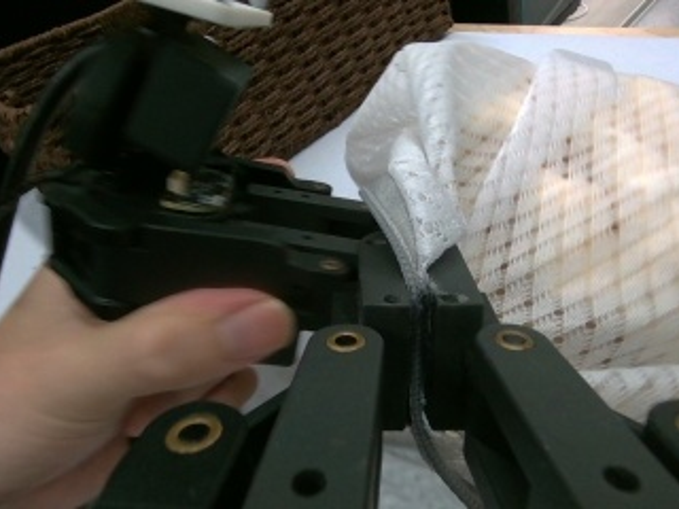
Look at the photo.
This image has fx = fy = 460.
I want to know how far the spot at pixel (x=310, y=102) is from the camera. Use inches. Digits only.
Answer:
14.7
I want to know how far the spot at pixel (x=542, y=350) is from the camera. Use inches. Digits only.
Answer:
2.7
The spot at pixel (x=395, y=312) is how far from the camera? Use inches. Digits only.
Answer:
3.2
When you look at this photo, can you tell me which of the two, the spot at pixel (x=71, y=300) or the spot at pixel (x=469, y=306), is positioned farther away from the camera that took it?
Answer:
spot at pixel (x=71, y=300)
